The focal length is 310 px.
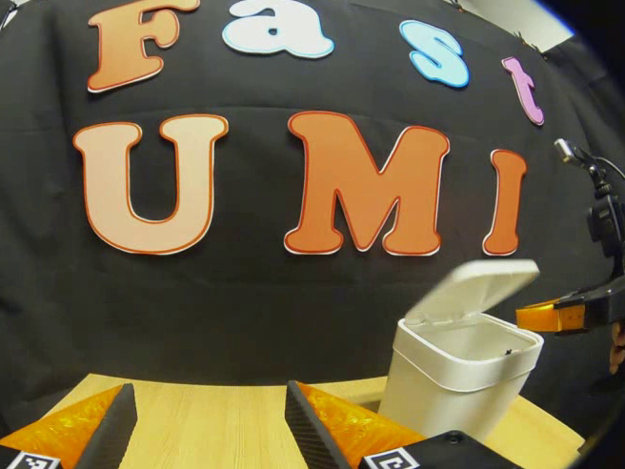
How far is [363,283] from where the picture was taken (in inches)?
19.35

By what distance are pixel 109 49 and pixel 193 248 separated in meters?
0.43

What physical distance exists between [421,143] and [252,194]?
12.13 inches

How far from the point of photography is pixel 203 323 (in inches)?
17.20

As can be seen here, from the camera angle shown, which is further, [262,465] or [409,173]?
[409,173]

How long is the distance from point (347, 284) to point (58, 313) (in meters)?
0.49

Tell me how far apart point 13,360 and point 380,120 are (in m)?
0.81

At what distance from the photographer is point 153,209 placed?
15.94 inches

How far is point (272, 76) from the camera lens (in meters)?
0.42

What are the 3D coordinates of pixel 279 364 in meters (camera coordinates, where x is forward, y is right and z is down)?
(0.478, -0.044, 0.250)

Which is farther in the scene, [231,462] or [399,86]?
[399,86]

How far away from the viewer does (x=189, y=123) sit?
39.9 cm

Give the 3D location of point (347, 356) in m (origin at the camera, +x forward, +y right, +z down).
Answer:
(0.505, 0.075, 0.237)

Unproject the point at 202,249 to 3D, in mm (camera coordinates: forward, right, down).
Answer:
(425, -160, 24)

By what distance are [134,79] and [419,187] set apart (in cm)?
49.9

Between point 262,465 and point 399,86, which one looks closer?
point 262,465

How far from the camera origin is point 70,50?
315 mm

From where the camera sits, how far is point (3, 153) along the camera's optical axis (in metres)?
0.29

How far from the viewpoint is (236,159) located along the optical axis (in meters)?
0.42

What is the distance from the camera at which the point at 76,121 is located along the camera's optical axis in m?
0.35

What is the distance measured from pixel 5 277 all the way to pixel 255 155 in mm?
485
